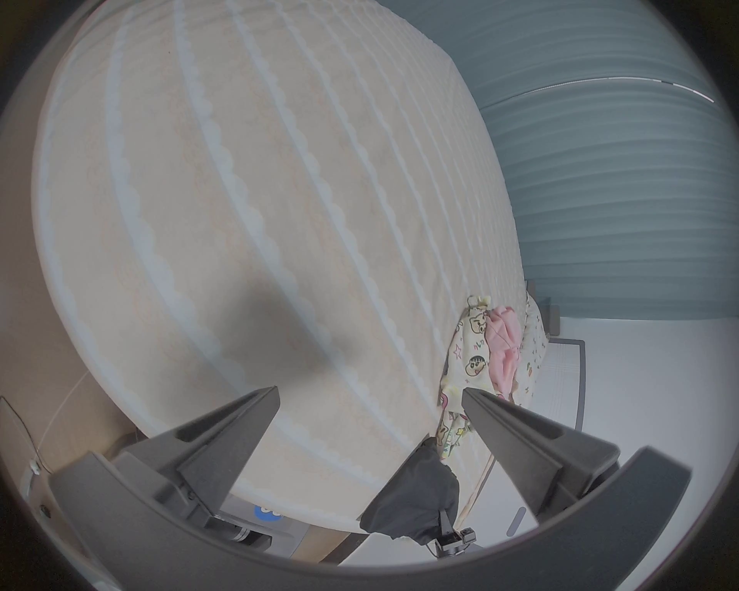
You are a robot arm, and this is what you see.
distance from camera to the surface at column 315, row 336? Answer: Seen from the camera, the surface at column 315, row 336 lies at a depth of 17.3 cm.
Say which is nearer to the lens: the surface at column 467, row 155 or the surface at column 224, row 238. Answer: Between the surface at column 224, row 238 and the surface at column 467, row 155, the nearer to the camera turns out to be the surface at column 224, row 238.
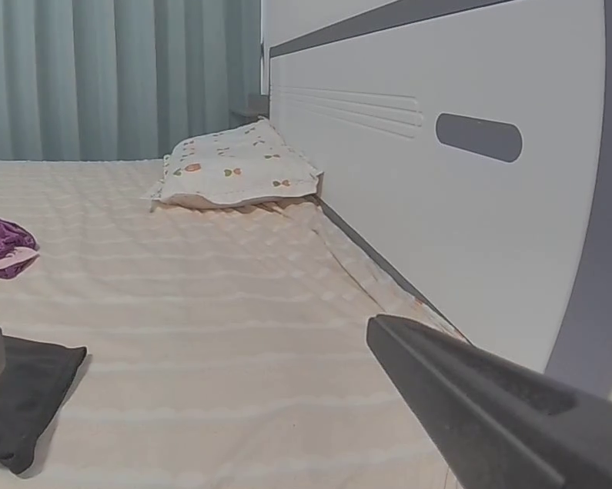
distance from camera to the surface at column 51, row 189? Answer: Seen from the camera, the surface at column 51, row 189 lies at a depth of 102.4 cm.
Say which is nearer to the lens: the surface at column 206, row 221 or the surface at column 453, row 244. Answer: Between the surface at column 453, row 244 and the surface at column 206, row 221, the nearer to the camera turns out to be the surface at column 453, row 244.
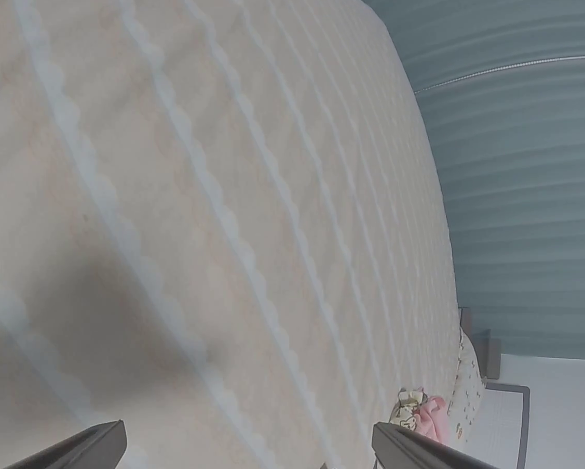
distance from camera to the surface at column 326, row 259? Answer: Seen from the camera, the surface at column 326, row 259 lies at a depth of 30.3 cm.
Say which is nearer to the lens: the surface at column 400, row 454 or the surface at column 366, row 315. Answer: Between the surface at column 366, row 315 and the surface at column 400, row 454, the nearer to the camera turns out to be the surface at column 400, row 454.
